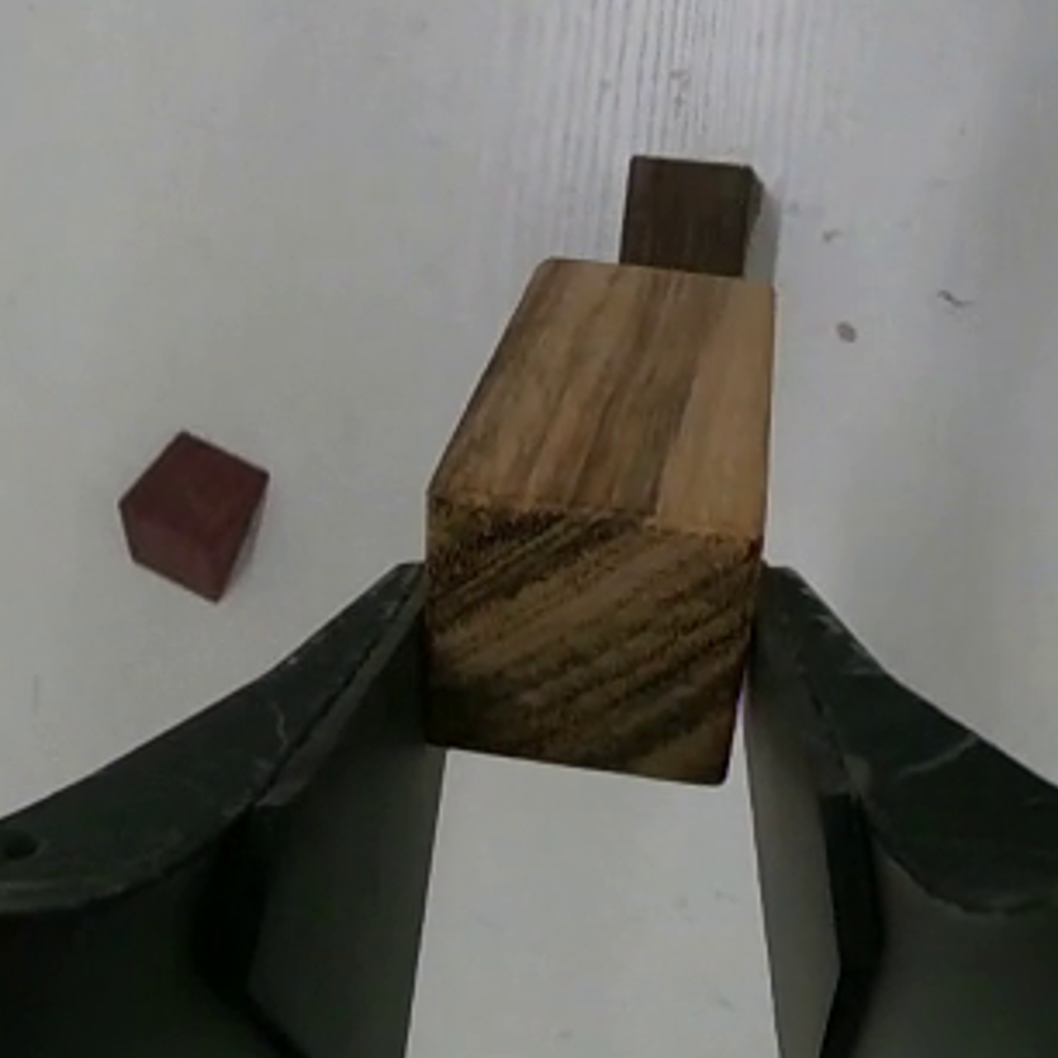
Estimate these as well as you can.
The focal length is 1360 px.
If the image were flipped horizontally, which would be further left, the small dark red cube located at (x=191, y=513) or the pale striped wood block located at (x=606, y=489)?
the pale striped wood block
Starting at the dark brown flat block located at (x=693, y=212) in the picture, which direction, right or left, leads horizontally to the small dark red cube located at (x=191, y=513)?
left
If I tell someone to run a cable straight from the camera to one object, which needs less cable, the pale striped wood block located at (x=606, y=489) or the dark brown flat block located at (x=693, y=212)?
the pale striped wood block
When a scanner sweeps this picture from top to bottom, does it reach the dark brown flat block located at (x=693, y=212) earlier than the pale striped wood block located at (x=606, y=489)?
yes
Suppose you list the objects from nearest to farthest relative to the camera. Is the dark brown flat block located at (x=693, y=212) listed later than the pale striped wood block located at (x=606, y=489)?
yes
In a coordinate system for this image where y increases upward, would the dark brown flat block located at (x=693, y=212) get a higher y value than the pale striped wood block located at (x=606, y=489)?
yes
